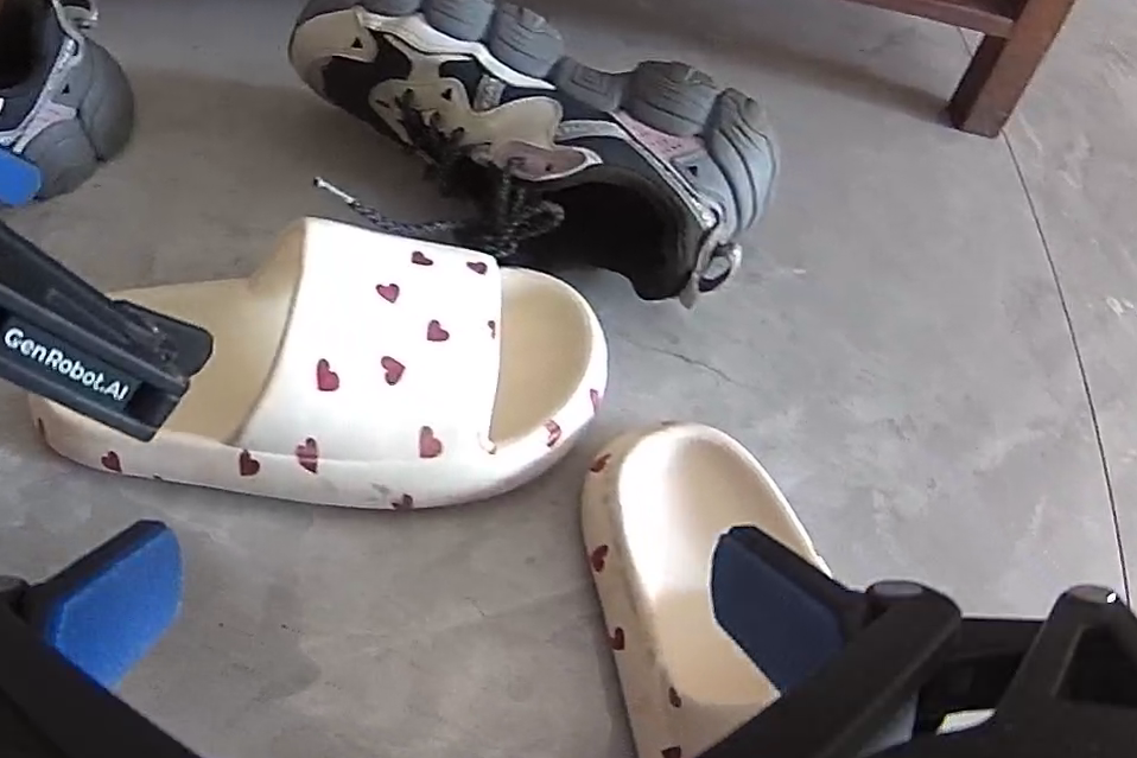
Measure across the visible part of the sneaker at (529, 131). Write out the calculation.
True size: about 24.6 cm
Edge pixels: (296, 68), (769, 196)
Size in the image = sqrt((769 - 296)^2 + (196 - 68)^2) = 490 px
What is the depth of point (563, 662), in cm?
34.3
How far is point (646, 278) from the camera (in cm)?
42.4
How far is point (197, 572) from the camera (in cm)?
35.9
